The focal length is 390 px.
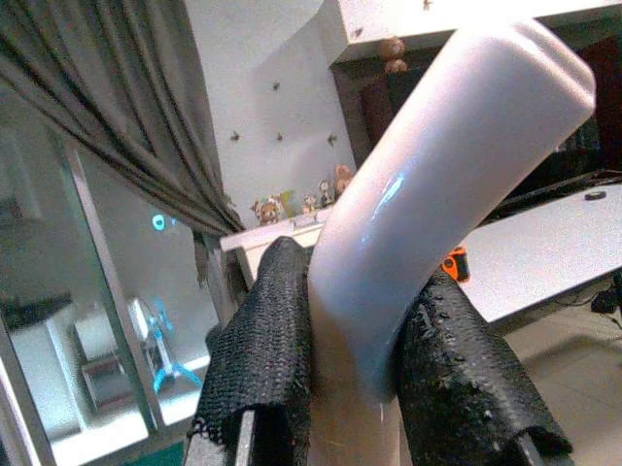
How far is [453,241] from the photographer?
0.226ft

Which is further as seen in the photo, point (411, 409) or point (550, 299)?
point (550, 299)

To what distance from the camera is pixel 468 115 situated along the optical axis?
6.1cm

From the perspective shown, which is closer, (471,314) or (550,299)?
(471,314)

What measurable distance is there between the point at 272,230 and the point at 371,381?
4.229 feet

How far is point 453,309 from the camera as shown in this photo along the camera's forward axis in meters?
0.069

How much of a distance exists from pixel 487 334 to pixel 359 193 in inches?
1.26

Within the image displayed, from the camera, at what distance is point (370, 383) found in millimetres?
76

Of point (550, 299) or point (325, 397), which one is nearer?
point (325, 397)

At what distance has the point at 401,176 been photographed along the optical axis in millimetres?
65

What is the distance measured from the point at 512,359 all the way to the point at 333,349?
3.0 cm

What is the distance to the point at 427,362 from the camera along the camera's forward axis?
61 mm

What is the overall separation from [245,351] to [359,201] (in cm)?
3.2

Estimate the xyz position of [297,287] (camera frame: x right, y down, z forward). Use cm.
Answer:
(-0.3, 1.1, 7.7)

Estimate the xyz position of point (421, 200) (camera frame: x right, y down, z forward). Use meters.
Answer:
(0.018, -0.005, 0.064)

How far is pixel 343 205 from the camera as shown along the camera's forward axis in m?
0.076

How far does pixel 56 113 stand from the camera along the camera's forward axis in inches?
52.92
